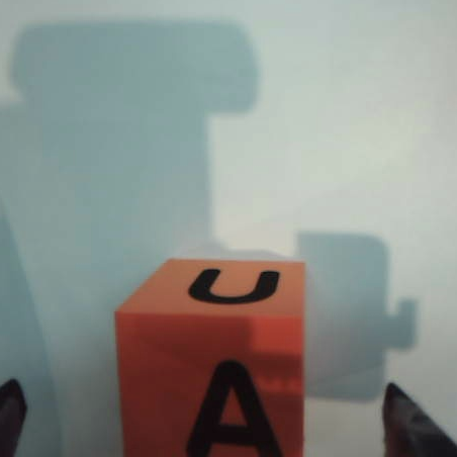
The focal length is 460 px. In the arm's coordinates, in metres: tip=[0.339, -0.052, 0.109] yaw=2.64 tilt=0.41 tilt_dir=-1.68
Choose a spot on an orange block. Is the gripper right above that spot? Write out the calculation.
Orange block: at (211, 360)
Going straight down, the gripper lands at: (227, 344)
Error right in the picture ~ -0.004 m
Error up in the picture ~ -0.006 m
Picture right, in the arm's axes = (cos(yaw), sin(yaw)) = (cos(2.64), sin(2.64)) = (-0.877, 0.481)
Picture up, in the arm's axes = (-sin(yaw), cos(yaw)) = (-0.481, -0.877)
Move = error right * picture right + error up * picture up = -0.004 * (-0.877, 0.481) + (-0.006) * (-0.481, -0.877) = (0.006, 0.003) m
New position = tip + move = (0.339, -0.052) + (0.006, 0.003) = (0.345, -0.049) m
Length of the move = sqrt(0.006**2 + 0.003**2) = 0.007 m
Lined up (within 0.02 m)? 0.007 < 0.02, so yes
